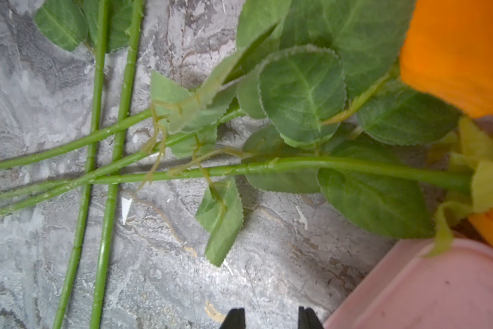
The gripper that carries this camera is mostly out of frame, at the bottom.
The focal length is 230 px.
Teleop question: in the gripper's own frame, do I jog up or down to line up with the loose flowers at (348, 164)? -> up
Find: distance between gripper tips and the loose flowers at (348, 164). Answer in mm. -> approx. 67 mm
